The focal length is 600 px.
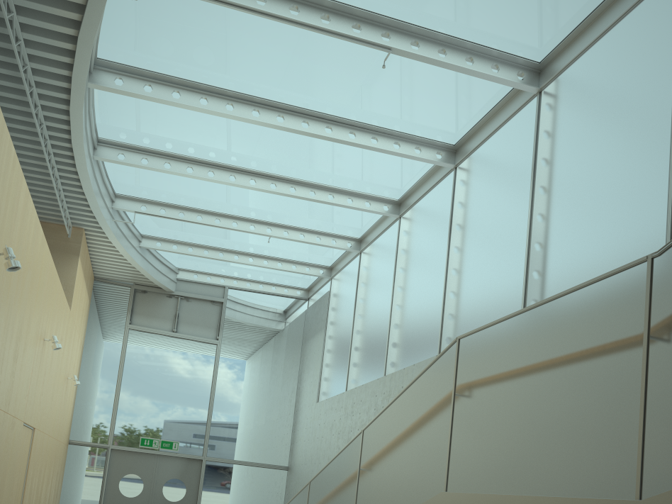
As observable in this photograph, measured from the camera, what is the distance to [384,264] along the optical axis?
10225 millimetres

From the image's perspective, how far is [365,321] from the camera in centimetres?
1046

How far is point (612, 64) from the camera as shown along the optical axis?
5.97m

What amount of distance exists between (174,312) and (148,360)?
1.23 m

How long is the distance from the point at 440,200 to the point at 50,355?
19.0 ft

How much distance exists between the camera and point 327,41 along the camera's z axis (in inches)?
269

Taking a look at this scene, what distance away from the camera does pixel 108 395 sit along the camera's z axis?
1238 cm

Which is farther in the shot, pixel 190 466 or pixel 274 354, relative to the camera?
pixel 274 354

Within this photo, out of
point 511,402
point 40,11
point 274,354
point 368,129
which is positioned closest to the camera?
point 511,402

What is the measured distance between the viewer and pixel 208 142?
8.75 metres

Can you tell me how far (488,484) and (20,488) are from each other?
6.54 metres

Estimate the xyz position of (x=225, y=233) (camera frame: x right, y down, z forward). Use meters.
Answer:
(-2.06, -0.31, 11.72)

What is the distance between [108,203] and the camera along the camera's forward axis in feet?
33.0

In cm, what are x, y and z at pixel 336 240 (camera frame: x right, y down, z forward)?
(0, -18, 1149)

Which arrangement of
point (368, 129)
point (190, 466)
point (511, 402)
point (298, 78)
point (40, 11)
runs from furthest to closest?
1. point (190, 466)
2. point (368, 129)
3. point (298, 78)
4. point (40, 11)
5. point (511, 402)

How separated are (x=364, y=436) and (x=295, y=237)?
6.52 metres

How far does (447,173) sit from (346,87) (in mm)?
1980

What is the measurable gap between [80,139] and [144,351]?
6.34m

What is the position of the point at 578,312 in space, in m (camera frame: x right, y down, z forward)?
(1.15, 0.28, 2.91)

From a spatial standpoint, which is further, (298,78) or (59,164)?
(59,164)

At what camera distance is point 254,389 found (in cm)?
1343

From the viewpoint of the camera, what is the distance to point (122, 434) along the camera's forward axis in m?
12.2

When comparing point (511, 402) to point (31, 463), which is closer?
point (511, 402)
